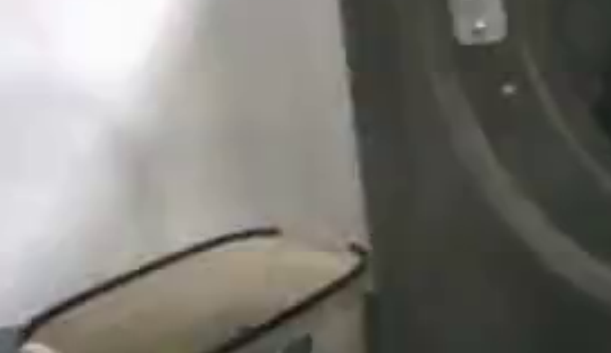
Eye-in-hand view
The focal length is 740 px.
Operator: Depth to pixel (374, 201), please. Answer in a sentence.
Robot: I'd estimate 0.544 meters.
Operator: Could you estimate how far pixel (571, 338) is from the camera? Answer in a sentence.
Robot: I'd estimate 0.546 meters.
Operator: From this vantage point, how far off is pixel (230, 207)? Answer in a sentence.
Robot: It's roughly 1.339 meters from the lens.
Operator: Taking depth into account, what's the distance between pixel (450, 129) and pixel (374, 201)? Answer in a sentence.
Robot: I'd say 0.079 meters.
